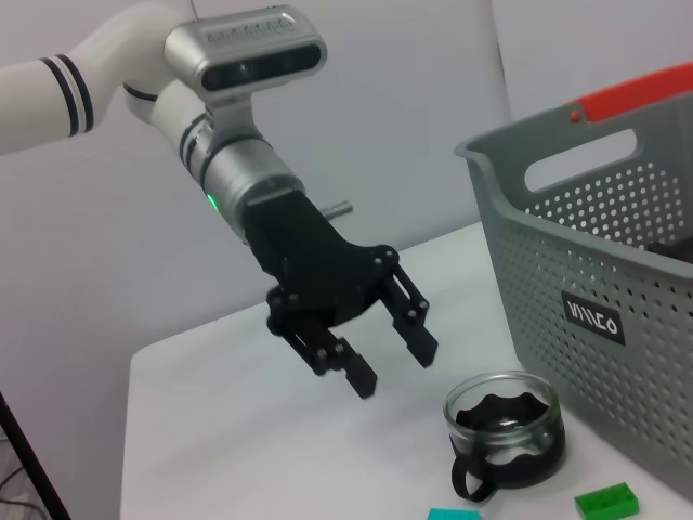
Depth of point (617,161) from the viewer in millimetres? Digits only. 586
Depth of point (263,125) from the viewer in millimetres? Digits only. 870
Depth of point (624,18) from the viewer in millimetres? Digits only. 686
Depth of point (419,338) from the viewer in millimetres? Digits only. 478
Depth of point (85,146) from the viewer in millimetres? Digits only. 821
Depth of point (109,342) from the viewer in millimetres? Digits only. 887
